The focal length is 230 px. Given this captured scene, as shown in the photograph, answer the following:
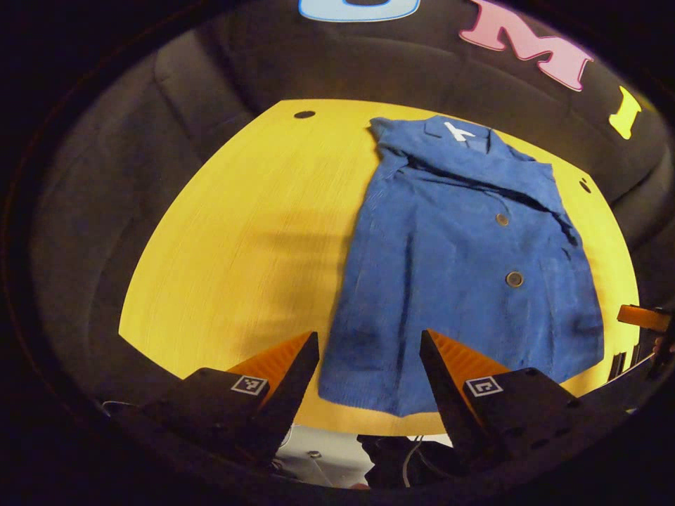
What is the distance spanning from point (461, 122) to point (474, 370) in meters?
0.605

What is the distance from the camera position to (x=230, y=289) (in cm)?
23.9

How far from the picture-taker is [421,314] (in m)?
0.190

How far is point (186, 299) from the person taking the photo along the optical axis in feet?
0.777

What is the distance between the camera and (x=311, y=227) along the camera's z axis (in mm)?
274

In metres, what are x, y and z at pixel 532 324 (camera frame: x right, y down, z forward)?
(0.207, 0.088, 0.162)

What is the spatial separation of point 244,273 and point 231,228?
86 millimetres

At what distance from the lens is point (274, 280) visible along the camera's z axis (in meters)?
0.240

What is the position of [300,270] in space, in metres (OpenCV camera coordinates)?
(-0.041, 0.021, 0.244)

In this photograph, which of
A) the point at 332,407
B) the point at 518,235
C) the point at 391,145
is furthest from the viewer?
the point at 391,145

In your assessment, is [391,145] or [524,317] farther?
[391,145]

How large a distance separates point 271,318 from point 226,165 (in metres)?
0.359

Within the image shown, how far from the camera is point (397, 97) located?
0.467 m

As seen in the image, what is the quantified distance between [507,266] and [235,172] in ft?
1.510

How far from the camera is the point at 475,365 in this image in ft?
0.268

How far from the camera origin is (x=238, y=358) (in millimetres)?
195

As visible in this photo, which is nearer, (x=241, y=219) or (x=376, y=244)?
(x=376, y=244)
